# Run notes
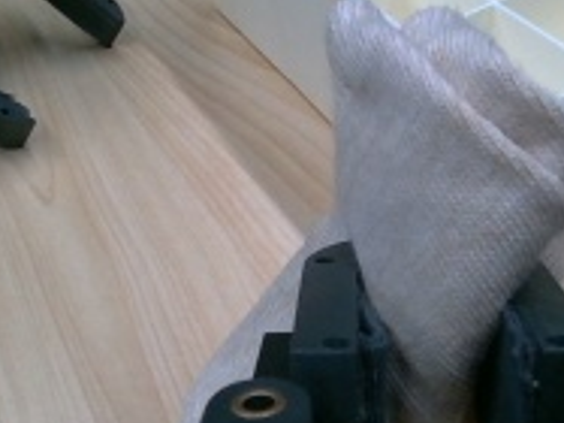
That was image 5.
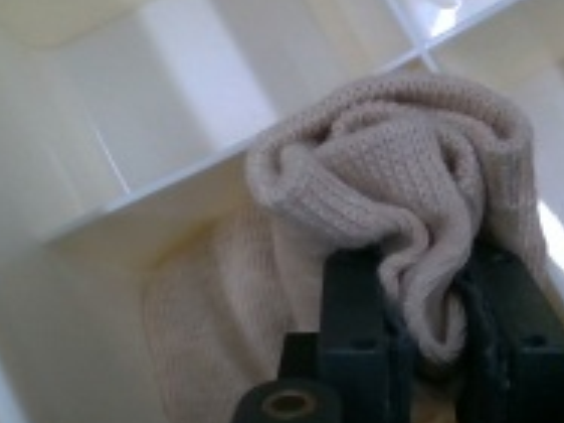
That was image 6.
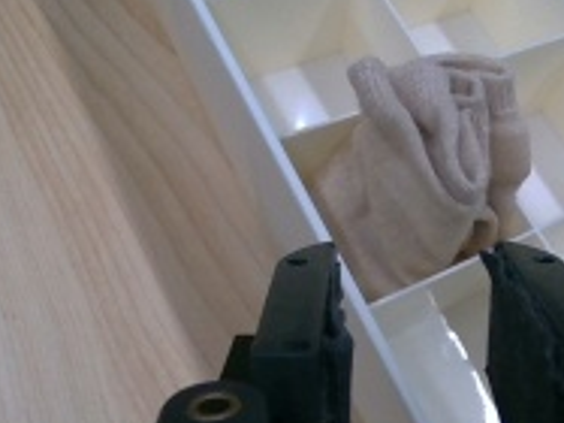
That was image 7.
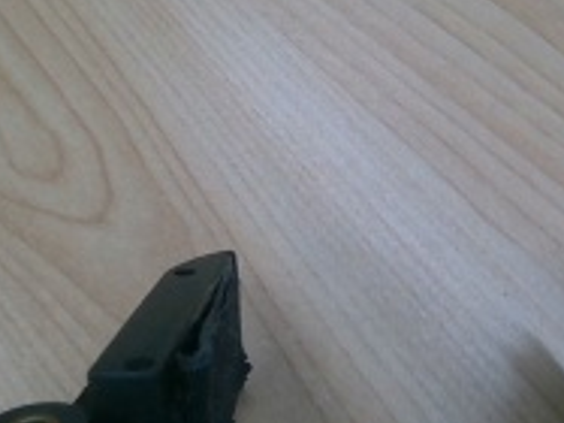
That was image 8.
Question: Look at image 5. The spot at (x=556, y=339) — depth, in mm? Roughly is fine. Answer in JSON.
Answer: {"result_mm": 69}

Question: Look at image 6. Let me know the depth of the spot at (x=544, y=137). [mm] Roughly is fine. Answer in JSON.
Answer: {"result_mm": 146}

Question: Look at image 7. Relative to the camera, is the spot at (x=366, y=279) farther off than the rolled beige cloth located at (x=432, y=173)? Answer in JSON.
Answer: {"result": true}

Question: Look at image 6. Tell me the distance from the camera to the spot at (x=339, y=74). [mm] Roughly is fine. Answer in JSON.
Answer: {"result_mm": 152}

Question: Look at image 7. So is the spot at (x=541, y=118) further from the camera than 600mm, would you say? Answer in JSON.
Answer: {"result": false}

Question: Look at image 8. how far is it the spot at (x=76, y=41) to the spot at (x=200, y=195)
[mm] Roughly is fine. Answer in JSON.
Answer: {"result_mm": 48}

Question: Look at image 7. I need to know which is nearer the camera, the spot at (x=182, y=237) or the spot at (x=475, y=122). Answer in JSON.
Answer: {"result": "spot at (x=475, y=122)"}

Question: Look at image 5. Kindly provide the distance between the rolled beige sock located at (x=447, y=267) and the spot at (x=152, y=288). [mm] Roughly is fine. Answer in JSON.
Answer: {"result_mm": 173}

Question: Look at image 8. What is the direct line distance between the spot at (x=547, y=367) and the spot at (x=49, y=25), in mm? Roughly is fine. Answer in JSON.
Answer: {"result_mm": 124}

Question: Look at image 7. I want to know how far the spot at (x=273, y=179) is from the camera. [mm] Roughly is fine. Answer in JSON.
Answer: {"result_mm": 177}

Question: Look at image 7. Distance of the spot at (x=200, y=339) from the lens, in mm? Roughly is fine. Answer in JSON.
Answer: {"result_mm": 217}

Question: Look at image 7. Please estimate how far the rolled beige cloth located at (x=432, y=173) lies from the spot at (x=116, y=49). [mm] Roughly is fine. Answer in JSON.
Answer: {"result_mm": 158}

